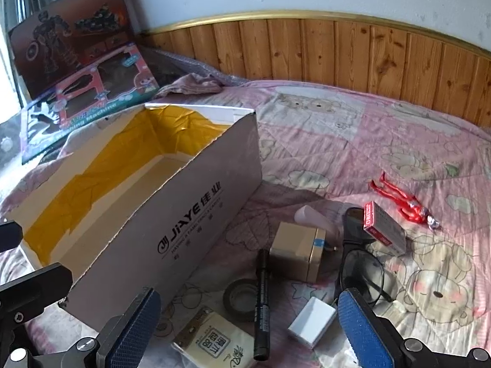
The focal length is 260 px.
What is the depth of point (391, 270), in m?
0.271
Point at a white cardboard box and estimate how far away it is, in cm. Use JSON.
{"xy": [150, 224], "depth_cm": 22.1}
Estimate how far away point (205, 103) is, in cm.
66.7
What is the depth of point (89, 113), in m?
0.618
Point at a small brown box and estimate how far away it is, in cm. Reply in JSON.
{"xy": [297, 247], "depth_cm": 25.9}
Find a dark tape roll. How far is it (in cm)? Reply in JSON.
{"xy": [240, 295], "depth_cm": 27.7}
